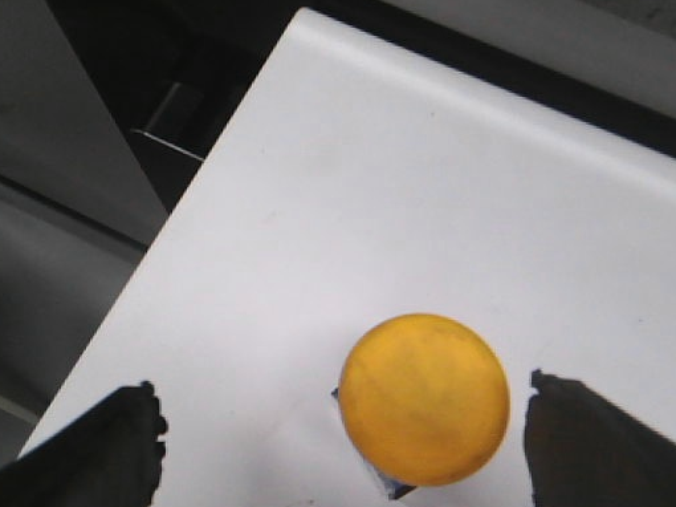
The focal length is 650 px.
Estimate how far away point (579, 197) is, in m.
0.243
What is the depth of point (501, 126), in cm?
25.2
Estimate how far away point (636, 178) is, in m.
0.247
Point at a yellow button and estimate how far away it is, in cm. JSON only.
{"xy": [423, 384], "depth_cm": 14.5}
